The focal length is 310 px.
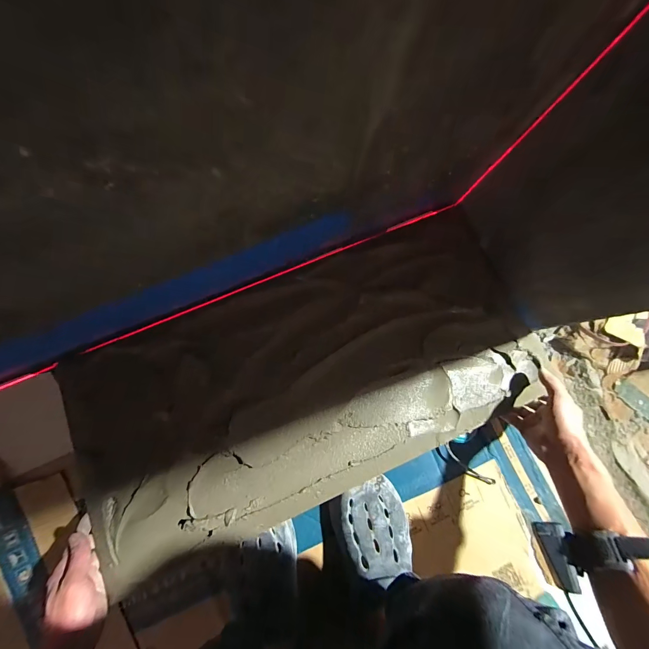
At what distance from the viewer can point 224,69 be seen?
189 mm

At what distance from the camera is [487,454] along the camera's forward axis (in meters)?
0.568

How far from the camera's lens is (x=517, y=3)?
0.235 m

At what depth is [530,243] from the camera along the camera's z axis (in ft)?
1.588

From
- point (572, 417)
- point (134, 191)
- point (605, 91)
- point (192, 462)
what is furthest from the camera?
point (192, 462)

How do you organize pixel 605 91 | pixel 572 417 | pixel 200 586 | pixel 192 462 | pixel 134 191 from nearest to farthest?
pixel 134 191, pixel 605 91, pixel 572 417, pixel 192 462, pixel 200 586

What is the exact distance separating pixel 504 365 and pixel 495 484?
0.226 meters

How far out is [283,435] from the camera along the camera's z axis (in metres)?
0.495

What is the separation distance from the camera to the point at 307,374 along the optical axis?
51.7 cm

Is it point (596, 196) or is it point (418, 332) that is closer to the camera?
point (596, 196)

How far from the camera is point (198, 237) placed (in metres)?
0.352

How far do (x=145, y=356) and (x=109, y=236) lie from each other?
0.289 m

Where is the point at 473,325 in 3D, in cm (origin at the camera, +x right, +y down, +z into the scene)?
(26.1, 0.2, 53.5)

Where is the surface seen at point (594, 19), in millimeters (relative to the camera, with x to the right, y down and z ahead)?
(252, -285, 285)

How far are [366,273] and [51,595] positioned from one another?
0.638m

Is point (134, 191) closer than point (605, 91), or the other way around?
point (134, 191)

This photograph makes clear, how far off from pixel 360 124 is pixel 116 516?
0.620 meters

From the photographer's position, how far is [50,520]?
0.499 m

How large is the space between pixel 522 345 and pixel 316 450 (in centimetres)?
39.6

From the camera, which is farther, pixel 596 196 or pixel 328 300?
pixel 328 300

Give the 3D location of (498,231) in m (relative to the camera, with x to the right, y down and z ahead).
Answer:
(0.300, -0.159, 0.527)

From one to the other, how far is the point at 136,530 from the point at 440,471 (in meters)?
0.504

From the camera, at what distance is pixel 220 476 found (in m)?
0.479
